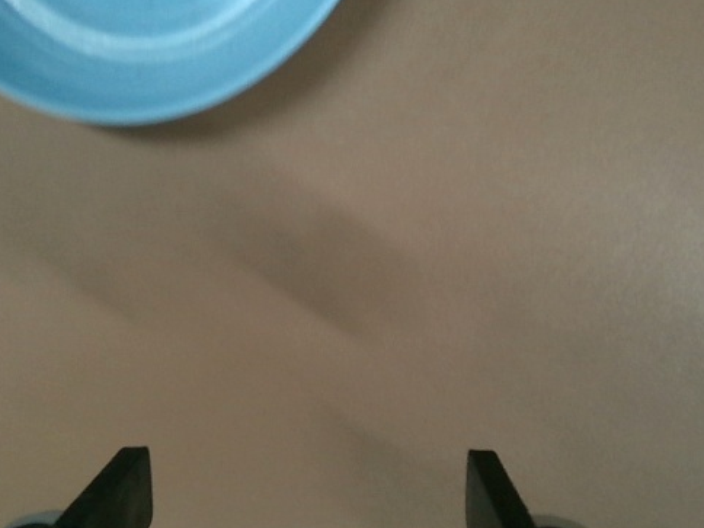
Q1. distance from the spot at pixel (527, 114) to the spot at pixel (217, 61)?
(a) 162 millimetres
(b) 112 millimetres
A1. b

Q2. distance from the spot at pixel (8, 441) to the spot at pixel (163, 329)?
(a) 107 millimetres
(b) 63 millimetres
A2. a

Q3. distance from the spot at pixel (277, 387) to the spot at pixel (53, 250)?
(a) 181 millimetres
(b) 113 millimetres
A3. b

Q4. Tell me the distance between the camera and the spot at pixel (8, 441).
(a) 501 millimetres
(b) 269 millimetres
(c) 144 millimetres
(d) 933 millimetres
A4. b

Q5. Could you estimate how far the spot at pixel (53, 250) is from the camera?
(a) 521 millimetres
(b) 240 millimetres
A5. b

